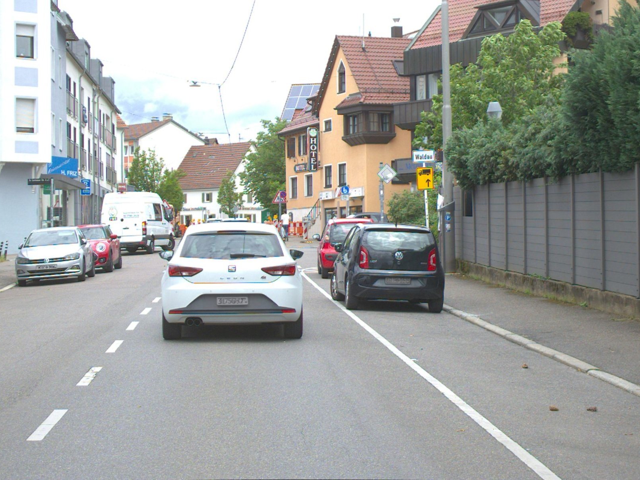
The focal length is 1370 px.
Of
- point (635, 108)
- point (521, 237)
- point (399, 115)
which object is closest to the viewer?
point (635, 108)

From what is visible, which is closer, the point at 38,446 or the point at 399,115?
the point at 38,446

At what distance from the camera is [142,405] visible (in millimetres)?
11216

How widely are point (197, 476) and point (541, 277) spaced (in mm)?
18189

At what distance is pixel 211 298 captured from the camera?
15.8m

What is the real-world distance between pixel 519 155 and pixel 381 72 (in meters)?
51.1

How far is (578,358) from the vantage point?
15.4 metres

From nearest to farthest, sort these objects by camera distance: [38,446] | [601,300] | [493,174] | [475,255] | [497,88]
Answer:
[38,446]
[601,300]
[493,174]
[475,255]
[497,88]

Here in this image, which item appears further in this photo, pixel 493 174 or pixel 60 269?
pixel 60 269

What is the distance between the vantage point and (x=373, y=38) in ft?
260

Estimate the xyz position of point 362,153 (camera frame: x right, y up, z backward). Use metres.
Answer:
(2.43, 4.85, -77.89)

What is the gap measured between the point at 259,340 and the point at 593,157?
686 cm

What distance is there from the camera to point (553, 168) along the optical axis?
24.0m

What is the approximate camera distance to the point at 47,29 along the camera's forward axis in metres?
57.3

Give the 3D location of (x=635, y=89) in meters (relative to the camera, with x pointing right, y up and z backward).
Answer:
(4.21, 2.00, -18.34)

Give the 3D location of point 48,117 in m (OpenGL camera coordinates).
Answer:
(-11.41, 5.09, -57.35)

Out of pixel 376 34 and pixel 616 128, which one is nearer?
pixel 616 128

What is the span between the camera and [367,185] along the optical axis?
7720 centimetres

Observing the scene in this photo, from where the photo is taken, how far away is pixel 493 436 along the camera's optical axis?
32.3 feet

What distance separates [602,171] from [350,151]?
58405mm

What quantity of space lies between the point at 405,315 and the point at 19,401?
11.1 m

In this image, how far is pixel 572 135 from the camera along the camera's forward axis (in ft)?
74.0

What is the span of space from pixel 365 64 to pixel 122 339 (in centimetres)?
6141
